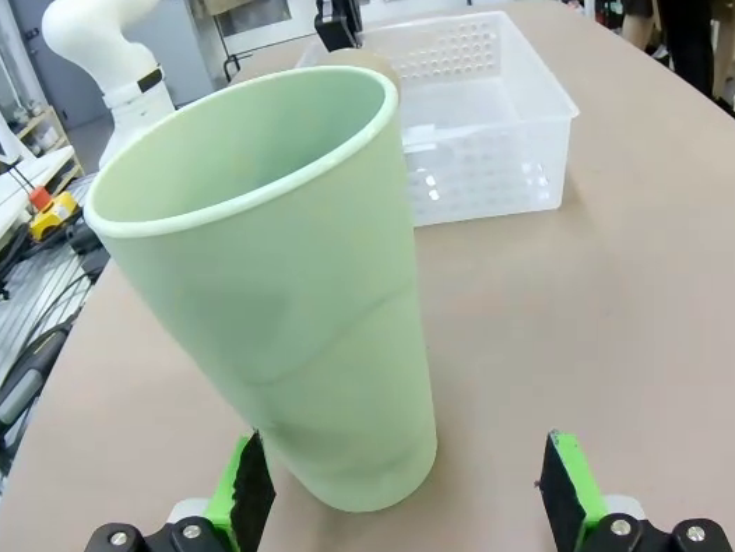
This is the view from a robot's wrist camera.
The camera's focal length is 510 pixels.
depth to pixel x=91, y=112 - 157.8 inches
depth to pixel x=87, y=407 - 11.3 inches
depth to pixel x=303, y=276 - 4.3 inches
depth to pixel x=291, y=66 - 29.3 inches
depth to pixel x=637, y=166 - 13.9 inches
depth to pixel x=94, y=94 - 153.5 inches
